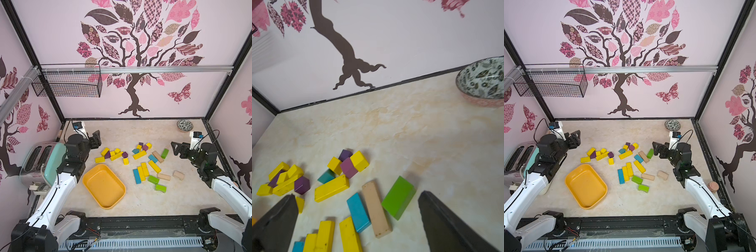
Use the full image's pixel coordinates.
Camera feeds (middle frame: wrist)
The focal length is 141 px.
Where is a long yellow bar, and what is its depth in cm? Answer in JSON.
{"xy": [331, 187], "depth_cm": 34.3}
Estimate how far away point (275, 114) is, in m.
0.847
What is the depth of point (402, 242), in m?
0.233
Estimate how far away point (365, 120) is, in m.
0.456
